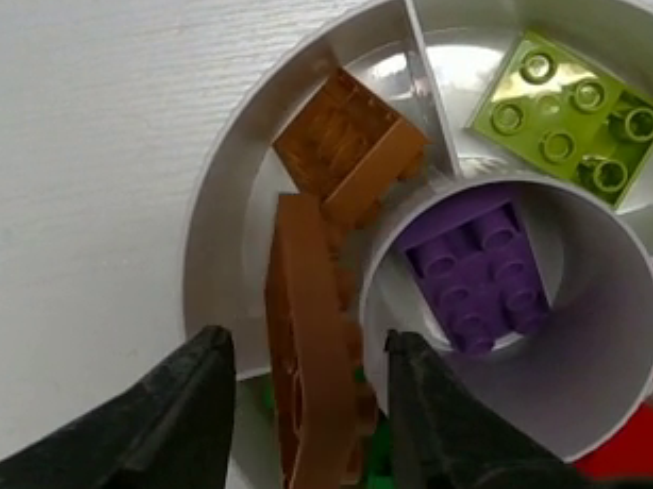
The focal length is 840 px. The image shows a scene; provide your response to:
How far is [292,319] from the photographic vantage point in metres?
0.159

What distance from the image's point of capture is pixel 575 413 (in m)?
0.181

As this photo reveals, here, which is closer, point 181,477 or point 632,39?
point 181,477

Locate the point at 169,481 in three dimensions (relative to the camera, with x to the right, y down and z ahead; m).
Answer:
(-0.019, 0.029, 0.102)

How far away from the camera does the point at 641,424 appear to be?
195 millimetres

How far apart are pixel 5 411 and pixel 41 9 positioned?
14.4 centimetres

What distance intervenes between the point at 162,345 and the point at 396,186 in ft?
0.441

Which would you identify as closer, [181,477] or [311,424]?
[181,477]

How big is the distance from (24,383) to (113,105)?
0.347 feet

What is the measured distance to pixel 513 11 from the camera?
8.31 inches

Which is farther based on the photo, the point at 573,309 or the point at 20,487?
the point at 573,309

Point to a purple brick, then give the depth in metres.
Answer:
[479, 262], 0.217 metres

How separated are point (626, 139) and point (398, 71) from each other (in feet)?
0.221

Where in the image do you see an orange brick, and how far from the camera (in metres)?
[313, 377], 0.147 metres

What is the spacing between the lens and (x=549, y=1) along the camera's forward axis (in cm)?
19.3

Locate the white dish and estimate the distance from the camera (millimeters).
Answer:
(211, 215), 206 millimeters

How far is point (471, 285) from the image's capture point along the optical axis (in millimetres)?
221

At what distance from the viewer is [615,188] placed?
23.3cm

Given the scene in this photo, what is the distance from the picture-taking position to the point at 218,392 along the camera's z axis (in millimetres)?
137

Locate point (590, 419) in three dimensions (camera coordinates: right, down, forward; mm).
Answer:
(56, 37, 175)
